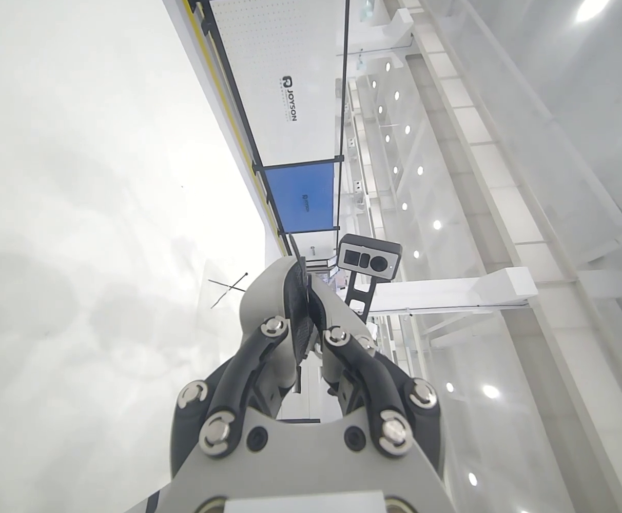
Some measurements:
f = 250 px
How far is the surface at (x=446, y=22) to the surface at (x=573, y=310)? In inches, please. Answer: 211.4
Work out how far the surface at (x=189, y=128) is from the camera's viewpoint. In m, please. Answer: 0.375
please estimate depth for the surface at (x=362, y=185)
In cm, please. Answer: 541.3
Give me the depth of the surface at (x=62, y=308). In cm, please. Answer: 16.3
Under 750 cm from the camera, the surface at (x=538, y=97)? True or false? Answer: true
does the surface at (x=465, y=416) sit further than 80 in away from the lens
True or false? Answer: true
